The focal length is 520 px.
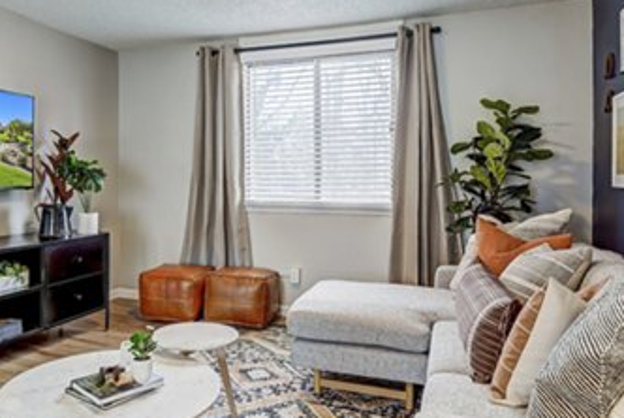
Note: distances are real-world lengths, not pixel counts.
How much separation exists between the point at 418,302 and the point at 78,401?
1950 millimetres

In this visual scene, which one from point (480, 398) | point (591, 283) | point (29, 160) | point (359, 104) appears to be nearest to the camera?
point (480, 398)

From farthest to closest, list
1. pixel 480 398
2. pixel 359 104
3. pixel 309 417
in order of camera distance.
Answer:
pixel 359 104
pixel 309 417
pixel 480 398

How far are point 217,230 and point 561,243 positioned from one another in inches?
105

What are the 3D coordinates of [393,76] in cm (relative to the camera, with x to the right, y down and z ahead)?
(62, -106, 423)

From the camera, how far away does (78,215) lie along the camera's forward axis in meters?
4.19

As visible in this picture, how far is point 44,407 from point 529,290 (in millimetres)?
1933

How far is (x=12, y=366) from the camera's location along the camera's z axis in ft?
10.1

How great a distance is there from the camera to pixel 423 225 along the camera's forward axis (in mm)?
4102

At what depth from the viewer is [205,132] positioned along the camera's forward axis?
4.52 m

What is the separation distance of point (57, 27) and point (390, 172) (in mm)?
2983

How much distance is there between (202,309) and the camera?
4.29 metres

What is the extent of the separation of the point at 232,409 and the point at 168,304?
5.78 feet

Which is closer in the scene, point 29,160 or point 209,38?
point 29,160

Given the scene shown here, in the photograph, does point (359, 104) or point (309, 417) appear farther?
point (359, 104)

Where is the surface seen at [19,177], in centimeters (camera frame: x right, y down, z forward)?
(-217, -23, 356)

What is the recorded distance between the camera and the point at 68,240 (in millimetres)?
3557

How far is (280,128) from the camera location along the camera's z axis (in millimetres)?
4536

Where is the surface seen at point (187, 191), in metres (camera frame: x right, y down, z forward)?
(-1.18, -0.17, 4.73)

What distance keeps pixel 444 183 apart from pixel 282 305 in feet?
5.54

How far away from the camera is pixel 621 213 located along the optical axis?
3.22 meters

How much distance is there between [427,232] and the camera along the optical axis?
13.5 feet

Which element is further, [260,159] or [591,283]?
[260,159]
